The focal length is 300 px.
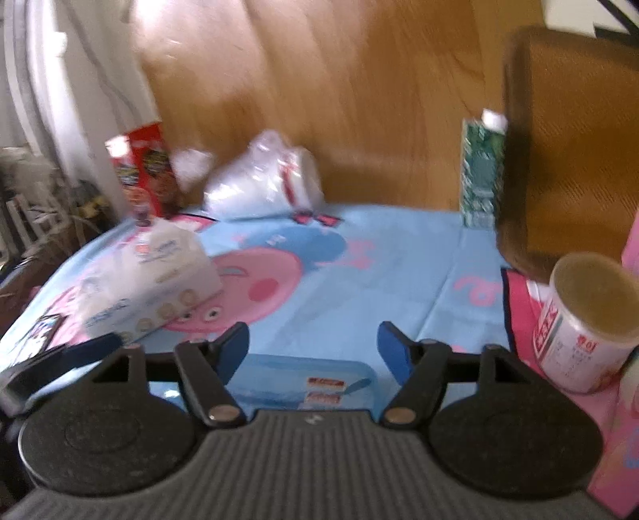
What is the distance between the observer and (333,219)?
1.217 ft

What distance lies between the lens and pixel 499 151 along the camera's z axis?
0.250 m

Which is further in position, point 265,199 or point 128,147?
point 128,147

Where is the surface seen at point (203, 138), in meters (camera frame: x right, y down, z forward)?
(-0.229, -0.248, 0.558)

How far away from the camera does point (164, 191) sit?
50.1cm

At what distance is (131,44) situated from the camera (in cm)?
47.4

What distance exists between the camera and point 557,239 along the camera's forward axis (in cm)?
23.7

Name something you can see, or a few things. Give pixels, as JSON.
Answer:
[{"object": "yellowish lid", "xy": [587, 324]}, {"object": "pink box", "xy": [631, 400]}]

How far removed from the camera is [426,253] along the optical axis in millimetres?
275

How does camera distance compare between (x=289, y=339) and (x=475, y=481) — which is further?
(x=289, y=339)

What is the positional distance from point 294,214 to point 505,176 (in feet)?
0.901

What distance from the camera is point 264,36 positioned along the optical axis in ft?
1.178

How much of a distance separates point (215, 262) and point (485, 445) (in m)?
0.336

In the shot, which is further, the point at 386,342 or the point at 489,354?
the point at 386,342

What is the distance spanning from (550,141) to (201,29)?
56.5 centimetres

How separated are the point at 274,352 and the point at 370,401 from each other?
8.4 centimetres

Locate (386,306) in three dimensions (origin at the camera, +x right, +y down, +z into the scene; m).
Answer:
(0.058, 0.038, 0.228)

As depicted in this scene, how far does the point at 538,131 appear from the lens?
0.789 feet
